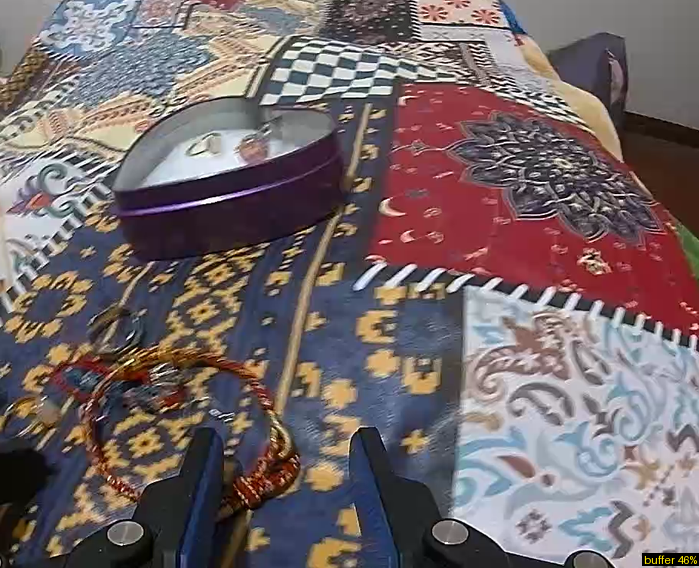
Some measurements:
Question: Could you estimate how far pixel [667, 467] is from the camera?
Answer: 107 mm

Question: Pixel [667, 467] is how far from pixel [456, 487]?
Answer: 66 mm

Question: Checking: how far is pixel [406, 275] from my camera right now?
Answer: 160 mm

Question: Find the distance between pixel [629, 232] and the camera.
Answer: 195 mm

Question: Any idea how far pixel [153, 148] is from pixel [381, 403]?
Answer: 167 mm

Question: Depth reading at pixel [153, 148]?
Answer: 213 mm

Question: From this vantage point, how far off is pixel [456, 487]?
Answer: 111 mm

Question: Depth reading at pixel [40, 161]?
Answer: 237 mm

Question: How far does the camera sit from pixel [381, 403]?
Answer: 130 mm

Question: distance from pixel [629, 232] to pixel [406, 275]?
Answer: 121 mm

